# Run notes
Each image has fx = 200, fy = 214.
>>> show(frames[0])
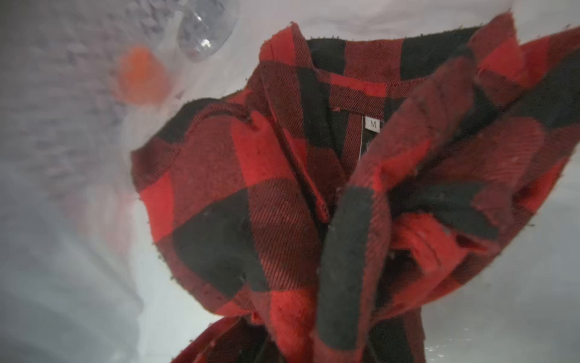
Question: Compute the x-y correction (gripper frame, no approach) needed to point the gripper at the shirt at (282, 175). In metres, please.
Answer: 0.01 left, 0.06 up

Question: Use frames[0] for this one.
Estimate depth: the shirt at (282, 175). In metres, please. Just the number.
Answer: 0.07

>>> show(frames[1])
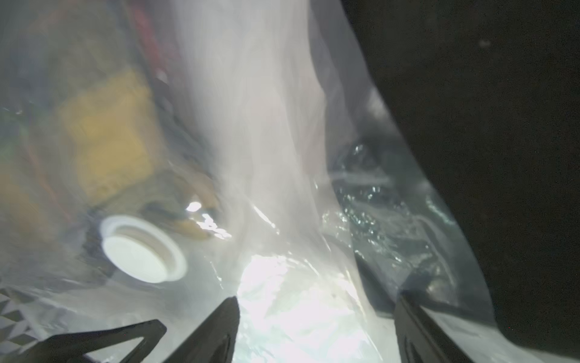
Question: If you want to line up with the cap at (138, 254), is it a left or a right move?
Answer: left

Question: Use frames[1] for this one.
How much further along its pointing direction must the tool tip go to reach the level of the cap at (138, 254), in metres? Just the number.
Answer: 0.04

